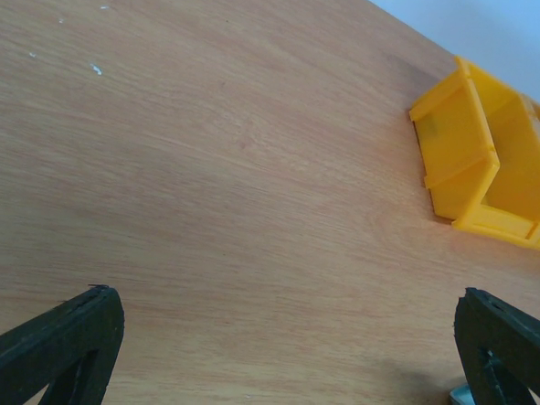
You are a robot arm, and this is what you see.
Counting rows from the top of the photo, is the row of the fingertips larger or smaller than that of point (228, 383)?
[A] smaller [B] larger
[A]
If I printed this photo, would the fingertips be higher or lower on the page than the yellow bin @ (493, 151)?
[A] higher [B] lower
[B]
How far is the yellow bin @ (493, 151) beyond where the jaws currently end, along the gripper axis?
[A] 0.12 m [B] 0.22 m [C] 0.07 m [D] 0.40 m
[B]
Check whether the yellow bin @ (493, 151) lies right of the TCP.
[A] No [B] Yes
[B]
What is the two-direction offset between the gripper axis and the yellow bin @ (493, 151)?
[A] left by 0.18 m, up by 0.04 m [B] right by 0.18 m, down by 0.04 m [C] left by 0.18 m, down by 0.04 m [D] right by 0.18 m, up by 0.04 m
[B]
